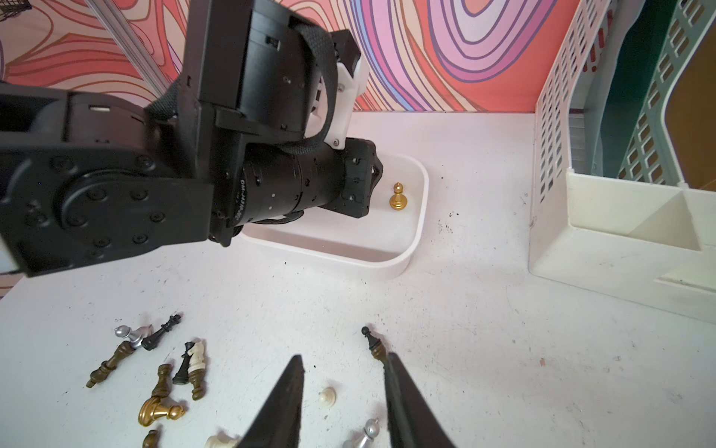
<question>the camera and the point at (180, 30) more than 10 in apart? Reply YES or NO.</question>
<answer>YES</answer>
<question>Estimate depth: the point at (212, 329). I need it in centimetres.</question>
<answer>32.8 cm</answer>
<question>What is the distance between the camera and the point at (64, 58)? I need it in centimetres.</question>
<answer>51.7 cm</answer>
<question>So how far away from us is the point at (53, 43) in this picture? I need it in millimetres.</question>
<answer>501 mm</answer>
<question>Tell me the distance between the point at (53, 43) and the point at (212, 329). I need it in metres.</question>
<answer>0.646 m</answer>
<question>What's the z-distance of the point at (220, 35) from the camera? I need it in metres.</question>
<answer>0.118 m</answer>
